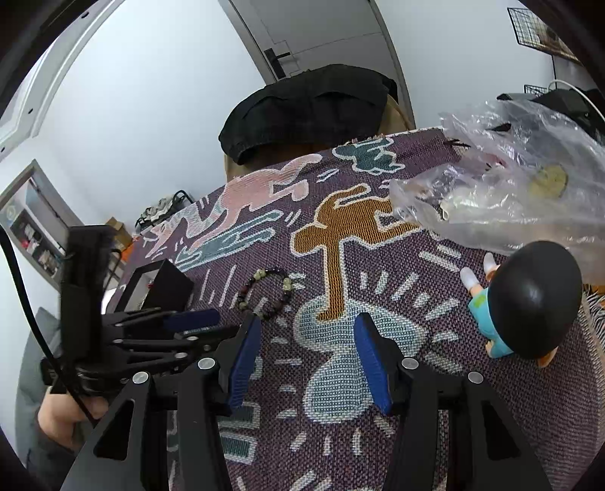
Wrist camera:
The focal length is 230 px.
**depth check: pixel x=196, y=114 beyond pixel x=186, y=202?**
No.

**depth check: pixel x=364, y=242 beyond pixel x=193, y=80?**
No.

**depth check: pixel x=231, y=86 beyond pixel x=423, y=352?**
Yes.

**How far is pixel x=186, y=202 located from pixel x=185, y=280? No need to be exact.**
About 71 inches.

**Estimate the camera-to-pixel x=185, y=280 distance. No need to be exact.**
About 12 inches.

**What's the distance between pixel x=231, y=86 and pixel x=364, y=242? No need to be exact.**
About 63 inches.

